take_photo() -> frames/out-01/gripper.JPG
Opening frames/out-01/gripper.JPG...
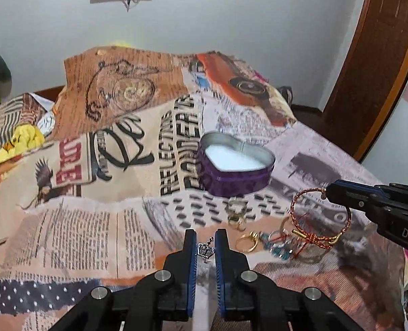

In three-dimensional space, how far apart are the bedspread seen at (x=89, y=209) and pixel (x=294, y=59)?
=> roughly 1993 millimeters
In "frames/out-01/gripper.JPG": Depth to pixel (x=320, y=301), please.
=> roughly 54 millimeters
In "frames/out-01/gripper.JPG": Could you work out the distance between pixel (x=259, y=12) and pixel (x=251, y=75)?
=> roughly 970 millimeters
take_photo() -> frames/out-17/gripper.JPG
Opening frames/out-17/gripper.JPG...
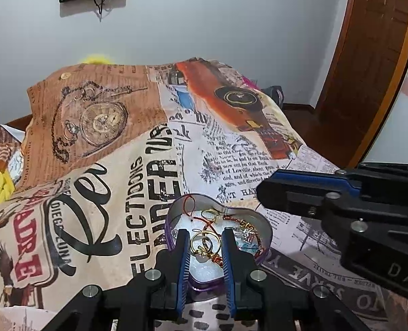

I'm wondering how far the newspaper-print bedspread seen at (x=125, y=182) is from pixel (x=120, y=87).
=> roughly 372 millimeters
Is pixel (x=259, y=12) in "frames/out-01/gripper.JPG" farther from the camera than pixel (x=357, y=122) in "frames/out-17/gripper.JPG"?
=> no
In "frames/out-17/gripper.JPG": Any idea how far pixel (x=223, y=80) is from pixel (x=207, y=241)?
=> roughly 629 millimeters
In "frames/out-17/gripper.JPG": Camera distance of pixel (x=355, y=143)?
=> roughly 1537 millimeters
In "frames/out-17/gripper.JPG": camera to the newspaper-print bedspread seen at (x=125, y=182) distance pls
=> roughly 263 millimeters
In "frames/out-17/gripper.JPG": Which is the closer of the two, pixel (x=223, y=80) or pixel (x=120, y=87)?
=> pixel (x=120, y=87)
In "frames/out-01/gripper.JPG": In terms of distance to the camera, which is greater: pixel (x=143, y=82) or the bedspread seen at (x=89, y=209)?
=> pixel (x=143, y=82)
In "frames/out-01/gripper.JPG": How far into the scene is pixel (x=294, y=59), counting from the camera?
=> roughly 1598 millimeters
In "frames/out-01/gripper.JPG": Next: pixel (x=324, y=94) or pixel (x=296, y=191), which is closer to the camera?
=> pixel (x=296, y=191)
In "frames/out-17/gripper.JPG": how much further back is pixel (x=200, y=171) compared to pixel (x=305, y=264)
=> roughly 109 millimeters
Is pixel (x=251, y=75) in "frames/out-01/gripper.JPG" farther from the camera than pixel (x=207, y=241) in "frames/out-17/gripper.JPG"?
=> yes
